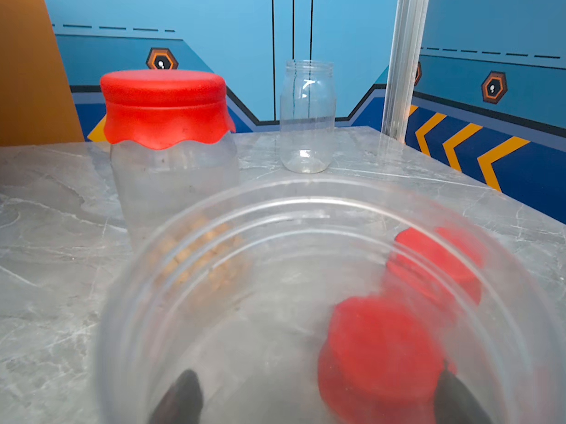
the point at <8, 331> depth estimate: 20.5 cm
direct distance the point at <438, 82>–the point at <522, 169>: 22.4 cm
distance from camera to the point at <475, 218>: 31.5 cm
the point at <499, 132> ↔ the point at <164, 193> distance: 49.4 cm
